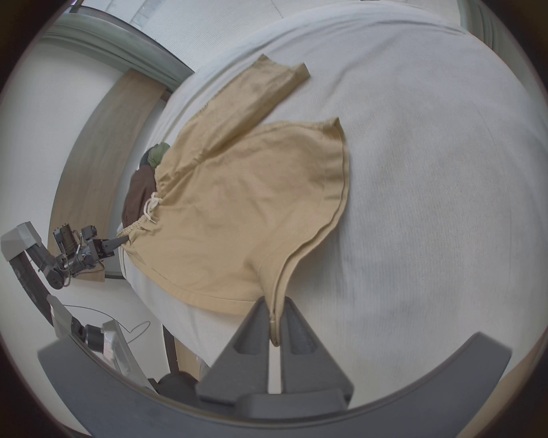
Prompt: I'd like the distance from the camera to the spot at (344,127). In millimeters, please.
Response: Approx. 148 millimeters.

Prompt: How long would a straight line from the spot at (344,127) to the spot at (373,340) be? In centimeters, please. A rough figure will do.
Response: Approx. 23 centimeters.

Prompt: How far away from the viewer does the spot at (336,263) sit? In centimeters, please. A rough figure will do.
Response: Approx. 13 centimeters.

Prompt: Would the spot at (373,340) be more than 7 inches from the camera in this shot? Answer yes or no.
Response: No.

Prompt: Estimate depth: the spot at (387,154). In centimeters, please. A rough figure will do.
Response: Approx. 12 centimeters.

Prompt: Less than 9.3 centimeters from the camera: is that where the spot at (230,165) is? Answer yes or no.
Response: No.

